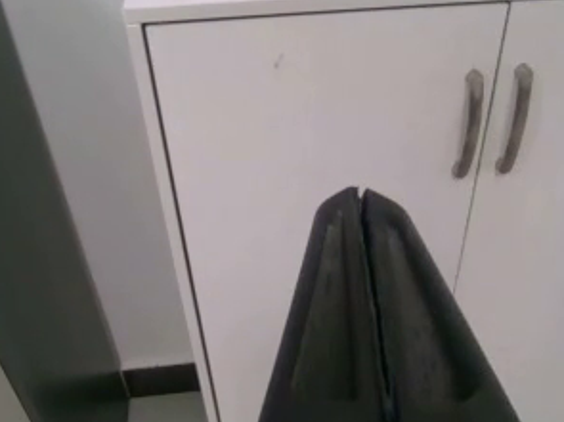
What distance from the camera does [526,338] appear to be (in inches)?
24.47

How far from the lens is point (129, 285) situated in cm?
84.4

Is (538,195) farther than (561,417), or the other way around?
(561,417)

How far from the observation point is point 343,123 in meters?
0.434

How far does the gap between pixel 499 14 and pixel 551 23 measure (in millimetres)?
40

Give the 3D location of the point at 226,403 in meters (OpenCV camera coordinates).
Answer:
(-0.055, 0.194, 0.619)

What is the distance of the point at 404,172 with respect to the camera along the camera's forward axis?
464 mm

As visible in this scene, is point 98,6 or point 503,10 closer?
point 503,10

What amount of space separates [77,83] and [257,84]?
32.8 cm

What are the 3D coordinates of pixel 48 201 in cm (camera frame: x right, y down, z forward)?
(-25.5, -1.0, 69.5)

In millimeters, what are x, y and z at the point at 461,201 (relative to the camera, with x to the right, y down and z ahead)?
(143, -7, 486)

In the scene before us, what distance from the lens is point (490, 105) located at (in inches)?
17.41

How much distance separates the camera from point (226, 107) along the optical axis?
1.372 feet

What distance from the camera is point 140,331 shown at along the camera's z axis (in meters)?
0.902

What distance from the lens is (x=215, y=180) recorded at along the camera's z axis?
0.452 m

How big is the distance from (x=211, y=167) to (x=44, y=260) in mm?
317

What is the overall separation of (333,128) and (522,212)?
0.191 meters

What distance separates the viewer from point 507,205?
0.503m

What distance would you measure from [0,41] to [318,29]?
0.361 metres

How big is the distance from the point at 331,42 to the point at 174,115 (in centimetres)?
11.3

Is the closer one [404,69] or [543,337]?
[404,69]
